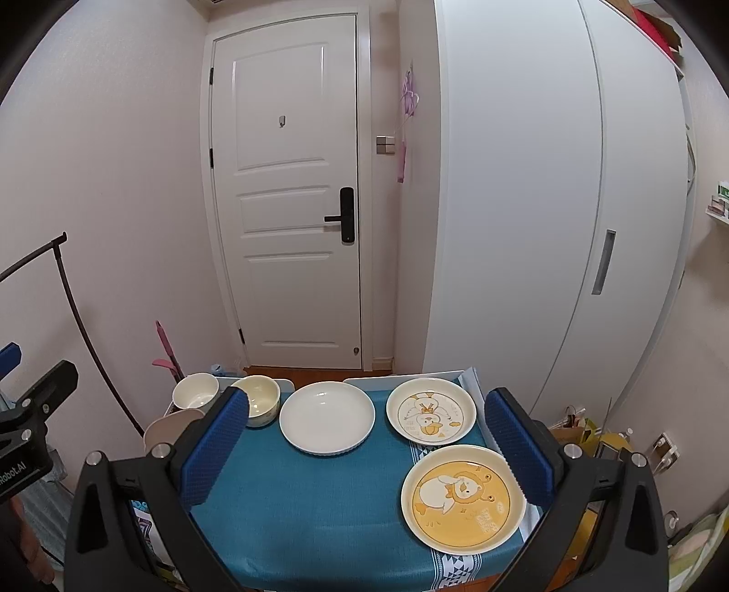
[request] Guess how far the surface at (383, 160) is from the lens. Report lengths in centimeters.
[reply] I'd say 111.9 centimeters.
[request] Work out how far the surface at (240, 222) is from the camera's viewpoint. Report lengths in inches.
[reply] Looks like 48.5 inches.
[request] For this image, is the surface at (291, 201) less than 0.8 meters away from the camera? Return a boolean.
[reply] false
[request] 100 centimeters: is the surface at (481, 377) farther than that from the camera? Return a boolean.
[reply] false
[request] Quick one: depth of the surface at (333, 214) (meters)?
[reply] It's roughly 1.227 meters from the lens.
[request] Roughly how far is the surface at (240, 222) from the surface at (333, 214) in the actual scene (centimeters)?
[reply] They're about 46.4 centimeters apart.
